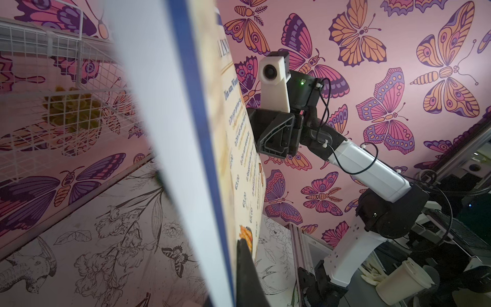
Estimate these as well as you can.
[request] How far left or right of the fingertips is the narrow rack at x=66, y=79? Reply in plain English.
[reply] With respect to the gripper tips, the lateral displacement of the narrow rack at x=66, y=79 is 33.1 centimetres to the left.
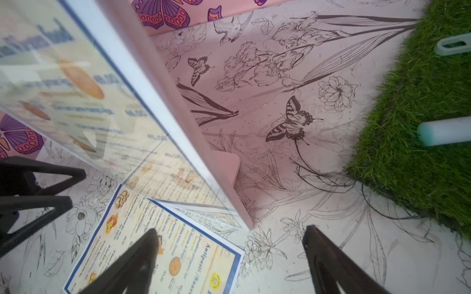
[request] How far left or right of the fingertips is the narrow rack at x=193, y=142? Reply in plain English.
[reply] With respect to the gripper tips, the lateral displacement of the narrow rack at x=193, y=142 is 2.1 centimetres to the left.
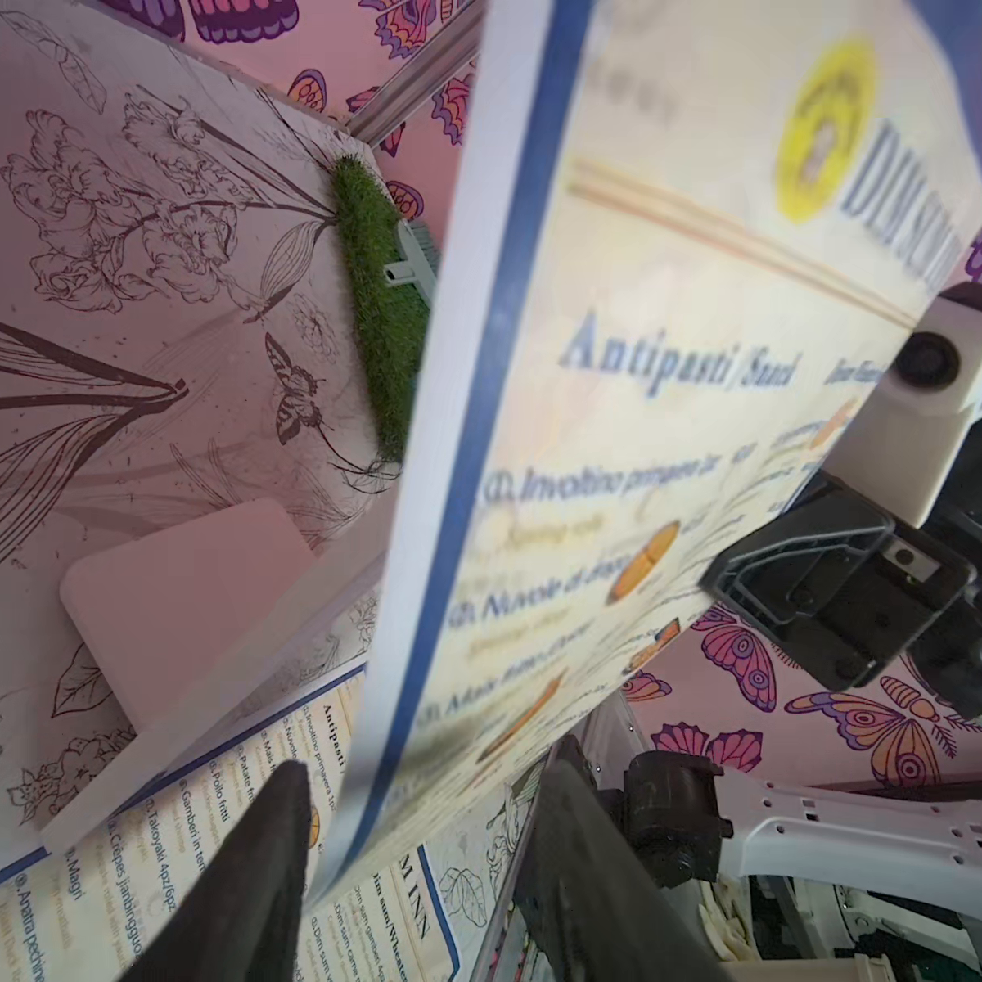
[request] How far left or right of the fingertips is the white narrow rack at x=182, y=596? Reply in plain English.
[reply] With respect to the gripper tips, the lateral displacement of the white narrow rack at x=182, y=596 is 13.3 centimetres to the left.
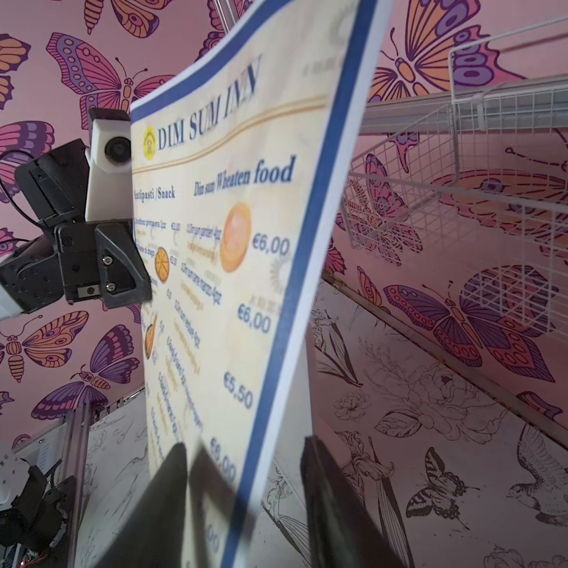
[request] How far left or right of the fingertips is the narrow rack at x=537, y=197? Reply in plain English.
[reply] With respect to the gripper tips, the lateral displacement of the narrow rack at x=537, y=197 is 30.3 centimetres to the right.
